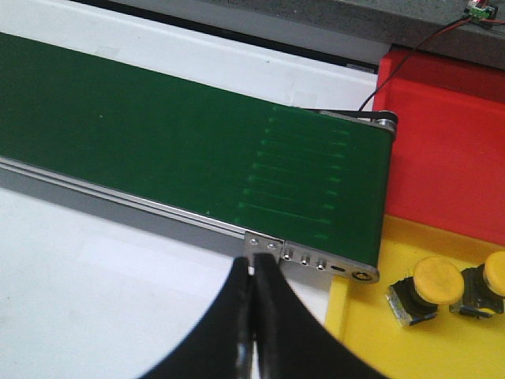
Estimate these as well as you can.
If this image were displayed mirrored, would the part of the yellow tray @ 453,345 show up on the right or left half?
Left.
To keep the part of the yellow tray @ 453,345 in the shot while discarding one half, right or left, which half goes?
Left.
